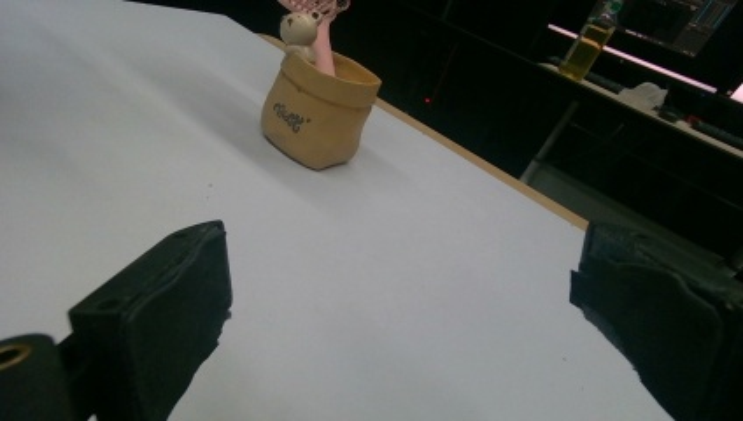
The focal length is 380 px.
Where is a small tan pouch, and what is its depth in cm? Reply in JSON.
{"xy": [318, 104], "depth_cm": 27.8}
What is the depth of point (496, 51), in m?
1.085
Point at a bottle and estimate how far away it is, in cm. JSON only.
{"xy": [600, 27], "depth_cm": 107.5}
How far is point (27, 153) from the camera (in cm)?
21.2
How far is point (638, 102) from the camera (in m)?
1.068
